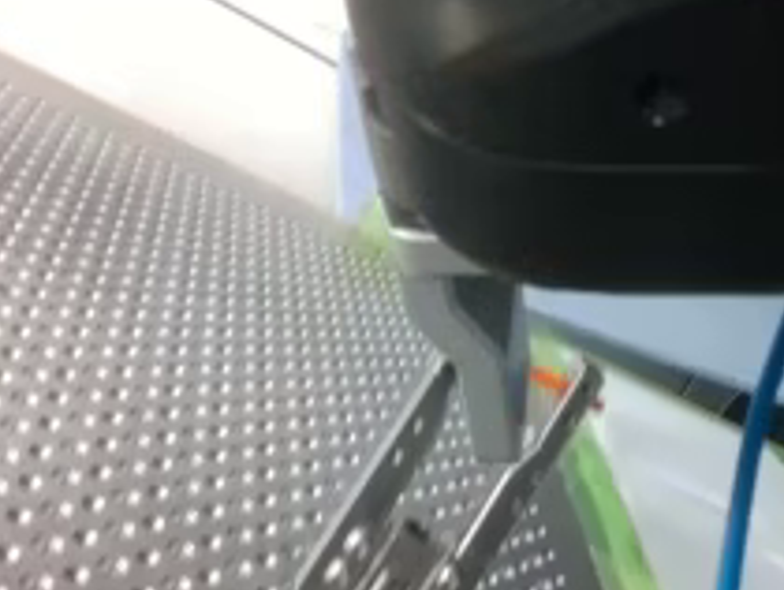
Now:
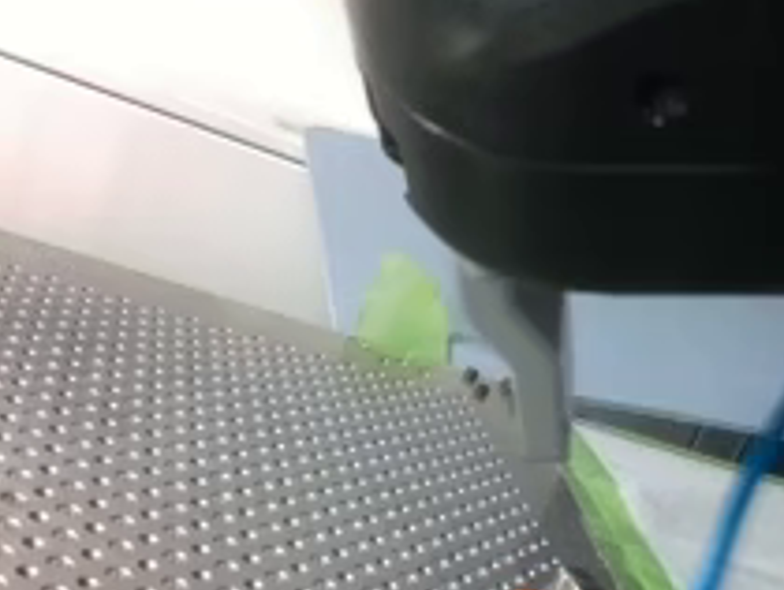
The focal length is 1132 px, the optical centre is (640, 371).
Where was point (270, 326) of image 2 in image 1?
[275, 201]
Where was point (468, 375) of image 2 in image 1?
hidden
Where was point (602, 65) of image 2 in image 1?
on the gripper
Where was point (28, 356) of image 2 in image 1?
[38, 178]
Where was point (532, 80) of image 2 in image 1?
on the gripper
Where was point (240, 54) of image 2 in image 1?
out of view
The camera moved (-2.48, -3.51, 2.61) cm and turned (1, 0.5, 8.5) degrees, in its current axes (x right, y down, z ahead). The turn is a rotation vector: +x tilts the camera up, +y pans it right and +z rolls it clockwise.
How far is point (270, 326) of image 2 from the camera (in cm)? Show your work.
Match in image 1: (275, 201)
Lens distortion: small
With the camera's turn undone = (275, 201) rotated by (-1, -0.5, -8.5) degrees = (245, 277)
Parallax in y = 277 − 326 = -49 px
Pixels from centre = 277 − 371 = -94 px
Depth = (focal length × move down − pixels from centre × move ahead) ÷ parallax = (1132 × (-3.51) − (-94) × 2.61) ÷ (-49) = (-3973.32 − (-245.34)) ÷ (-49) = -3727.98 ÷ (-49) = 76.1 cm
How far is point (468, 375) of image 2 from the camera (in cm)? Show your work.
Match in image 1: hidden, so can't triangulate
Estimated depth ≈ 84.1 cm
